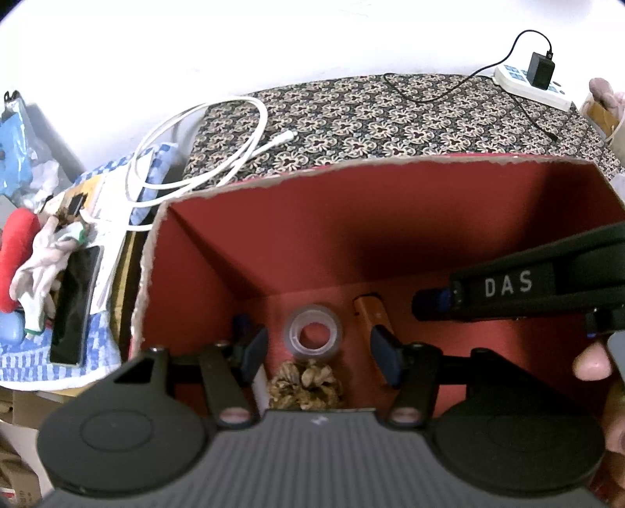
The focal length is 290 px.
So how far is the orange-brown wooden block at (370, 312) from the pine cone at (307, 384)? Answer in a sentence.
The distance of the orange-brown wooden block at (370, 312) from the pine cone at (307, 384) is about 78 mm.

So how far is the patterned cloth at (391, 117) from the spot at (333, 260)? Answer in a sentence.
The distance of the patterned cloth at (391, 117) from the spot at (333, 260) is about 280 mm.

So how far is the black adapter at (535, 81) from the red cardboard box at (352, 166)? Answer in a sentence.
The distance of the black adapter at (535, 81) from the red cardboard box at (352, 166) is about 526 mm.

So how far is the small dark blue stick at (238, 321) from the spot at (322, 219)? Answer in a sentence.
The distance of the small dark blue stick at (238, 321) from the spot at (322, 219) is about 113 mm.

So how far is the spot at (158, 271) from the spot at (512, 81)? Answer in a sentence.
The distance of the spot at (158, 271) from the spot at (512, 81) is about 611 mm.

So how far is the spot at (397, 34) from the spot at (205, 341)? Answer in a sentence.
The distance of the spot at (397, 34) from the spot at (205, 341) is about 539 mm.

